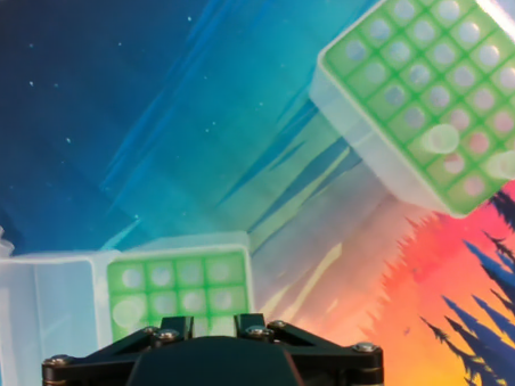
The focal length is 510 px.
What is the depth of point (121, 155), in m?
0.443
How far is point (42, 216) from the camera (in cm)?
45.0
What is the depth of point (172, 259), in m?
0.307
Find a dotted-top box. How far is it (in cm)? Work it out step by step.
Location: (434, 74)
Edge pixels: (387, 143), (508, 36)
Size in the image = √((508 - 387)² + (143 - 36)²) = 162 px
Physical size ≈ 8.7 cm
Depth = focal length · physical size / size in the image = 510 · 8.7 / 162 = 27.4 cm
